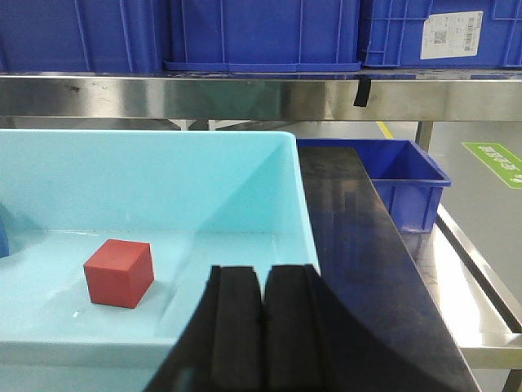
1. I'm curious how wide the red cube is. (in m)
Roughly 0.051 meters.
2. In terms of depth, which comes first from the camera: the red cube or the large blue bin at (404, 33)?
The red cube, it seems.
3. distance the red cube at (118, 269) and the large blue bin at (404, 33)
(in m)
Straight line: 0.657 meters.
